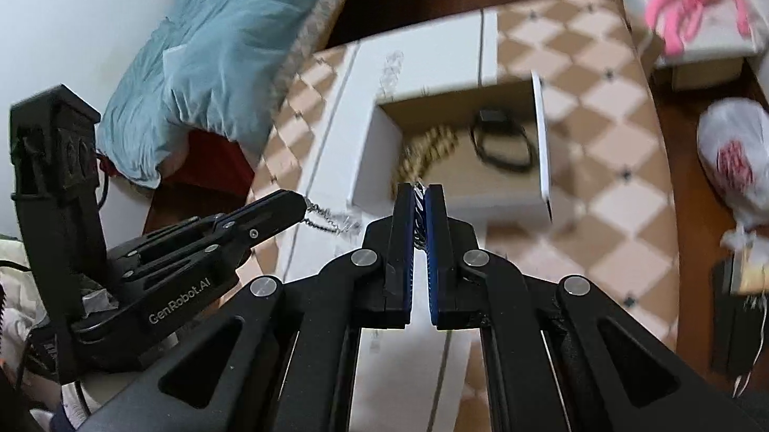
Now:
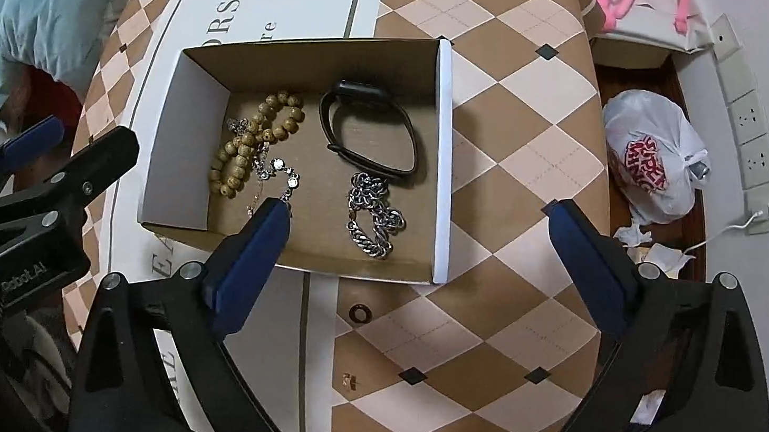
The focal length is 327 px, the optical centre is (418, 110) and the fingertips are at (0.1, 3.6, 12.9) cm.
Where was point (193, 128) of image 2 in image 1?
[383, 155]
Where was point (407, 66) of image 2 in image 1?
[518, 98]
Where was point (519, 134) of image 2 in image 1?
[596, 133]
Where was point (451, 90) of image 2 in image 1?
[540, 100]
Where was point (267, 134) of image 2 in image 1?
[434, 154]
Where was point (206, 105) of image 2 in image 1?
[390, 140]
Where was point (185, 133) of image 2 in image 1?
[379, 158]
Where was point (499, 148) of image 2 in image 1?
[584, 144]
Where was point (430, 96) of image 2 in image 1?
[535, 116]
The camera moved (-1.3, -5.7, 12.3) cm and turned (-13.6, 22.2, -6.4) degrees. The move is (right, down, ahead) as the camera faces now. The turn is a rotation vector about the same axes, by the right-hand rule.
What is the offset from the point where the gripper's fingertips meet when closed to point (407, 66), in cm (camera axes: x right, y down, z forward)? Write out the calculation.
Match in image 1: (518, 98)
Lens distortion: small
Corrected for the turn = (518, 98) rotated by (13.6, -22.2, 6.4) degrees = (394, 24)
Shift in y = 24 − 66 = -42 px
Pixels from centre = 24 − 110 = -86 px
Depth = (focal length × move down − pixels from centre × move ahead) ÷ shift = (327 × (-5.7) − (-86) × 12.3) ÷ (-42) = (-1863.9 − (-1057.8)) ÷ (-42) = -806.1 ÷ (-42) = 19.2 cm
Right of the camera = (x − centre x) × depth ÷ focal length = (407 − 418) × 19.2 ÷ 327 = -0.6 cm
Down from the camera = (y − centre y) × depth ÷ focal length = (66 − 110) × 19.2 ÷ 327 = -2.6 cm
Offset = (right, down, depth) − fingertips = (-0.6, -2.6, 19.2) − (0.1, 3.6, 12.9) = (-0.7, -6.2, 6.3) cm
Between the fingers? no
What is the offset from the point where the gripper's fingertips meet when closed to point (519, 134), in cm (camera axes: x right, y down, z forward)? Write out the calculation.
Match in image 1: (596, 133)
Lens distortion: too large to triangulate
Estimated depth ≈ 21.5 cm
Right of the camera ≈ 6.9 cm
Down from the camera ≈ 1.7 cm
Offset = (right, down, depth) − fingertips = (6.9, 1.7, 21.5) − (0.1, 3.6, 12.9) = (6.8, -1.9, 8.6) cm
Between the fingers? no
